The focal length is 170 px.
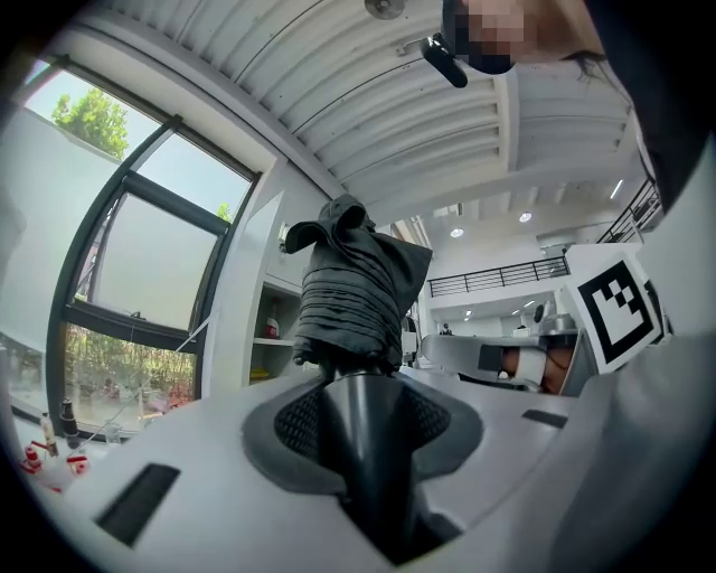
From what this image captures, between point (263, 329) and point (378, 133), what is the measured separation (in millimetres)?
1828

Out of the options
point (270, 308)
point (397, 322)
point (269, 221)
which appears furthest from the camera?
point (270, 308)

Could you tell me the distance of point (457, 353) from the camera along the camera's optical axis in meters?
0.128

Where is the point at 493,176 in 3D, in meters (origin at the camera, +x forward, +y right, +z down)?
(1.237, 1.349, -1.098)

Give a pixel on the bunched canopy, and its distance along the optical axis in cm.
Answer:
[351, 292], 9.8 cm

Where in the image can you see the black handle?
[444, 62]

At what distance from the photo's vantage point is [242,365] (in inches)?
18.15

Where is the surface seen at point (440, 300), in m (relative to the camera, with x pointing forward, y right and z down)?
(6.335, 3.252, 0.576)

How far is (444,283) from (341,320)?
717.1 cm

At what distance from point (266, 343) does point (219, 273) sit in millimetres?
752

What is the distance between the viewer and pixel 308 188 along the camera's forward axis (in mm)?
1513

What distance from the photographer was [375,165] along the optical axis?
1.552 m

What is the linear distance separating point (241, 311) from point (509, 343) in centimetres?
73.2

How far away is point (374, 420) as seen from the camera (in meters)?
0.071

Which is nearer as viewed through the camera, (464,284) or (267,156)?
(267,156)

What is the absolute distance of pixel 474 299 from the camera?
5612 mm

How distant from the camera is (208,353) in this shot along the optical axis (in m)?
0.732

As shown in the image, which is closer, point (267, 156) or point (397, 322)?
point (397, 322)

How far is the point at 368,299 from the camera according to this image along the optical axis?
98mm
